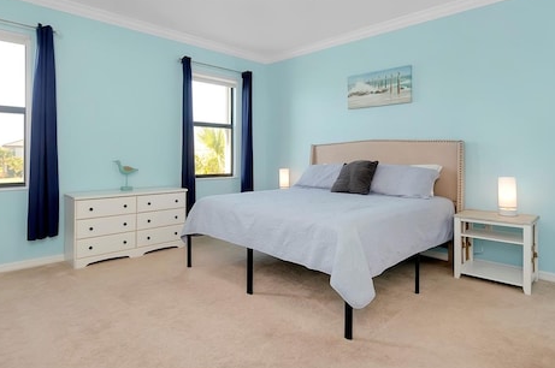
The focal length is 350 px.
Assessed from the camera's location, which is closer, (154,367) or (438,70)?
(154,367)

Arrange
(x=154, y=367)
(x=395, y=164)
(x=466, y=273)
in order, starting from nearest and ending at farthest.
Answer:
(x=154, y=367)
(x=466, y=273)
(x=395, y=164)

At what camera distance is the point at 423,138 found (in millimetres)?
3892

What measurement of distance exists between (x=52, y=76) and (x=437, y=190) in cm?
409

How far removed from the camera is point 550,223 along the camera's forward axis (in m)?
3.14

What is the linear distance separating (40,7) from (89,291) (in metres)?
2.81

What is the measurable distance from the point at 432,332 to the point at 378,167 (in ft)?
6.12

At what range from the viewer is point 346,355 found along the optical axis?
78.4 inches

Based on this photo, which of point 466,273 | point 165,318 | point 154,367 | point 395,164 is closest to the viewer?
point 154,367

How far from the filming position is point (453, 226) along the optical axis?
11.0ft

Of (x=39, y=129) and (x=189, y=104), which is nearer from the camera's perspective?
(x=39, y=129)

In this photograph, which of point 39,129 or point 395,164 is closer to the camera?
point 39,129

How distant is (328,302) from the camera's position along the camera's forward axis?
8.78 feet

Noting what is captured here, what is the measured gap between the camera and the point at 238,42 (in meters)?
4.79

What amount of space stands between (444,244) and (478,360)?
1.80m

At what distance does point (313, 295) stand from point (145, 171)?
262cm

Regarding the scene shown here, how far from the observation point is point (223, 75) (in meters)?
5.03

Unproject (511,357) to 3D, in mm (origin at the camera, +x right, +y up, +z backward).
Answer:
(1260, -932, -1971)

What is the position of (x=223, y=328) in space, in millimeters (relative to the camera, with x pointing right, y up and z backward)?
(-346, -913, -2280)

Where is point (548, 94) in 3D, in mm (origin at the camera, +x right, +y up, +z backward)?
(2396, 802, -3065)

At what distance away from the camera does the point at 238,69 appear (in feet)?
17.1

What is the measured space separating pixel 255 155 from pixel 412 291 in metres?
3.27

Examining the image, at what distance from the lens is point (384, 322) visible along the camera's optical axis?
7.73ft
